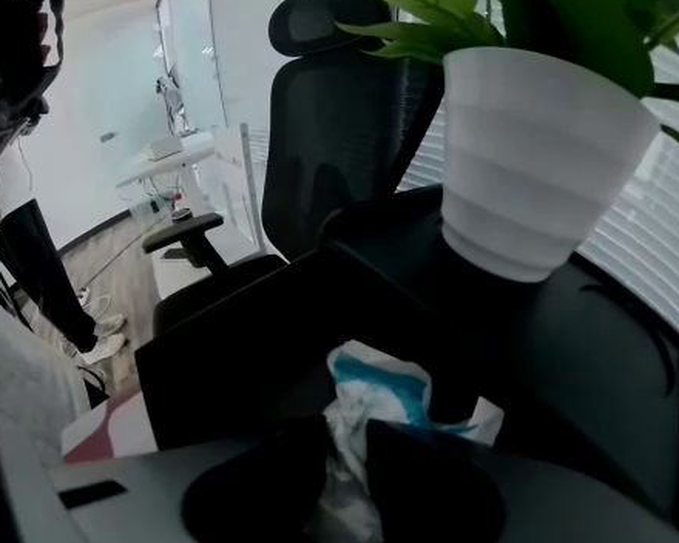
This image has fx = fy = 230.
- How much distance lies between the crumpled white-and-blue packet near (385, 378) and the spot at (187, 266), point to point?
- ~92.4 cm
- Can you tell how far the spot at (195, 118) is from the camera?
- Roughly 146.9 cm from the viewpoint.
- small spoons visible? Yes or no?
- No.
